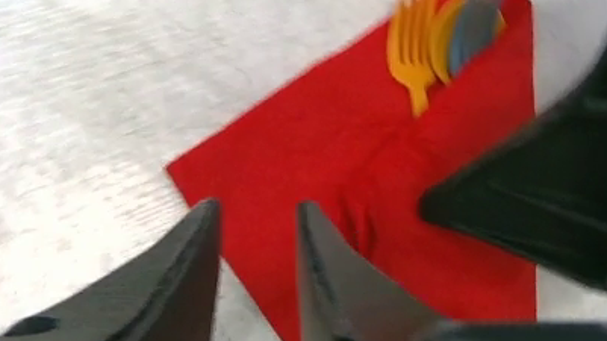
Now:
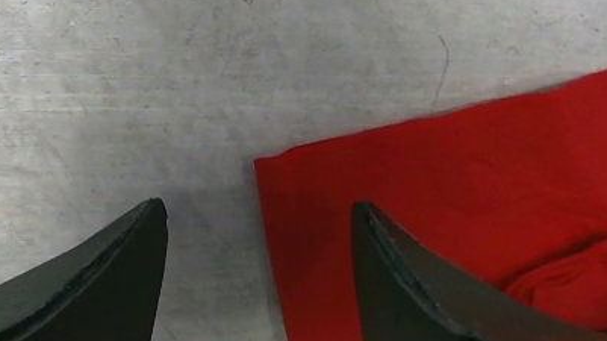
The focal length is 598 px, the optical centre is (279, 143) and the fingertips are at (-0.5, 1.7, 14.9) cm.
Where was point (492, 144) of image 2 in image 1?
[303, 105]
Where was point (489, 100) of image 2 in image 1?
[291, 82]
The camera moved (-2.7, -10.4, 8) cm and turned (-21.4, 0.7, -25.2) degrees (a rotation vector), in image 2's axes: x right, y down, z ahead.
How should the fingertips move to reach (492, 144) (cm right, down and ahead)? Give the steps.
In image 1: (303, 105)
Lens distortion: small
With the camera's turn undone = (303, 105) rotated by (21.4, -0.7, 25.2) degrees = (365, -114)
Parallax in y = -114 - 144 = -258 px
Pixels from centre = -114 - 143 = -257 px
Depth = (focal length × move down - pixels from centre × move ahead) / parallax = (598 × (-10.4) - (-257) × 8) / (-258) = (-6219.2 - (-2056)) / (-258) = -4163.2 / (-258) = 16.1 cm
Right of the camera = (x - centre x) × depth / focal length = (492 - 279) × 16.1 / 598 = 5.7 cm
Down from the camera = (y - centre y) × depth / focal length = (144 - 143) × 16.1 / 598 = 0.0 cm
Offset = (right, down, depth) - fingertips = (5.7, 0.0, 16.1) - (-0.5, 1.7, 14.9) = (6.2, -1.7, 1.2) cm
If I closed now, would that point be between the fingertips? no
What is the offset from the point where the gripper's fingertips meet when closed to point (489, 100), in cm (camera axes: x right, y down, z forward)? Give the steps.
In image 1: (291, 82)
Lens distortion: small
With the camera's turn undone = (291, 82) rotated by (21.4, -0.7, 25.2) degrees = (365, -145)
Parallax in y = -145 - 100 = -245 px
Pixels from centre = -145 - 143 = -288 px
Depth = (focal length × move down - pixels from centre × move ahead) / parallax = (598 × (-10.4) - (-288) × 8) / (-245) = (-6219.2 - (-2304)) / (-245) = -3915.2 / (-245) = 16.0 cm
Right of the camera = (x - centre x) × depth / focal length = (489 - 279) × 16.0 / 598 = 5.6 cm
Down from the camera = (y - centre y) × depth / focal length = (100 - 143) × 16.0 / 598 = -1.2 cm
Offset = (right, down, depth) - fingertips = (5.6, -1.2, 16.0) - (-0.5, 1.7, 14.9) = (6.1, -2.9, 1.1) cm
If I closed now, would that point be between the fingertips? no
